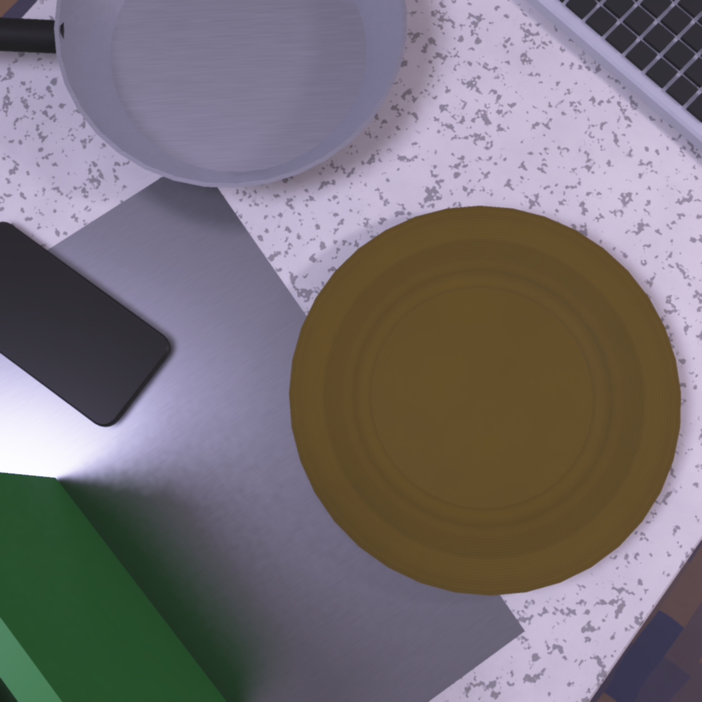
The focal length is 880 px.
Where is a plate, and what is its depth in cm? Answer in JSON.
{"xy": [485, 400], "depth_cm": 59.7}
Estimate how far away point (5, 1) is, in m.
1.597
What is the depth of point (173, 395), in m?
0.602
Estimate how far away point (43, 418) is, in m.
0.599
